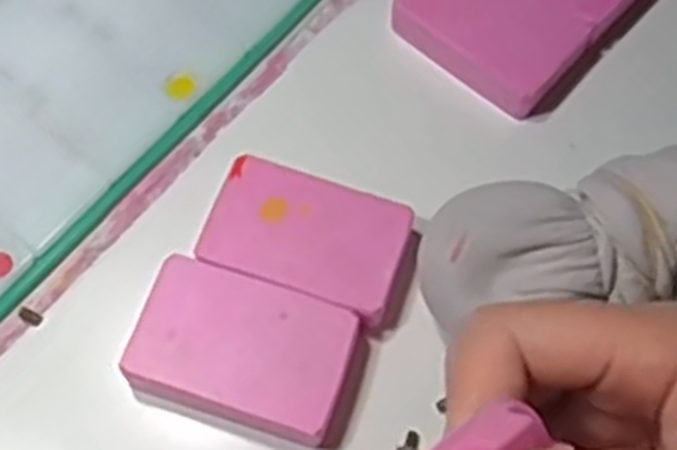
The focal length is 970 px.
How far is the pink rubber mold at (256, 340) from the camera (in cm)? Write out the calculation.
Edge pixels: (139, 316), (351, 385)
Real size ≈ 7.5 cm
Size in the image = sqrt((351 - 139)^2 + (385 - 316)^2) = 223 px
Depth = focal length * real size / size in the image = 970 * 7.5 / 223 = 32.6 cm
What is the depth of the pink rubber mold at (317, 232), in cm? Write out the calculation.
Edge pixels: (216, 195), (405, 273)
Real size ≈ 7.3 cm
Size in the image = sqrt((405 - 216)^2 + (273 - 195)^2) = 204 px
Depth = focal length * real size / size in the image = 970 * 7.3 / 204 = 34.7 cm
